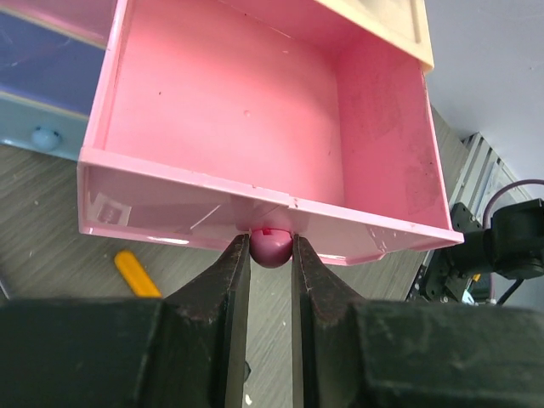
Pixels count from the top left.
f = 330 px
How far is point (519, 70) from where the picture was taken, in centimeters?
57.1

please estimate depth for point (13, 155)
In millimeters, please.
278

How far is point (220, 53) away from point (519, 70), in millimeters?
606

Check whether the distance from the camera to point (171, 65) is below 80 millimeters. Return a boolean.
False

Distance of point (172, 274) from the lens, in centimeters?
31.3

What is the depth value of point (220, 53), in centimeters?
20.4

